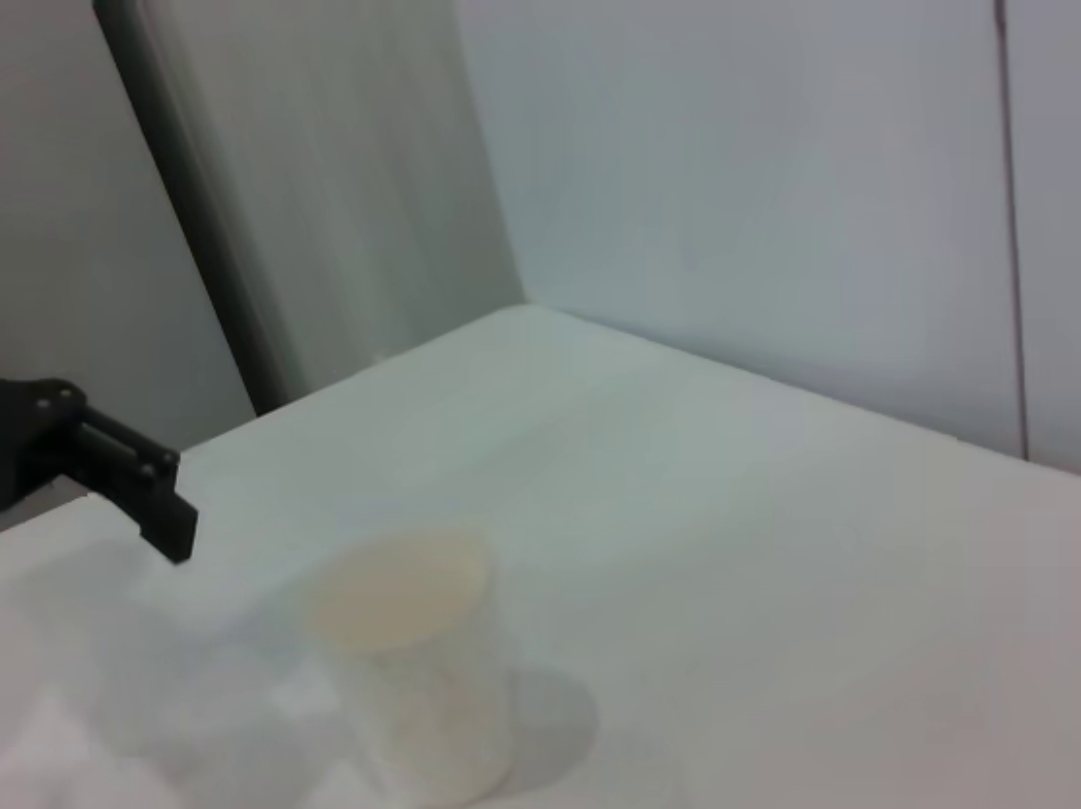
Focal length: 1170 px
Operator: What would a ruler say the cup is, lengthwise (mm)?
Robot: 103 millimetres.
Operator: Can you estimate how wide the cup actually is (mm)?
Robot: 59 millimetres or so.
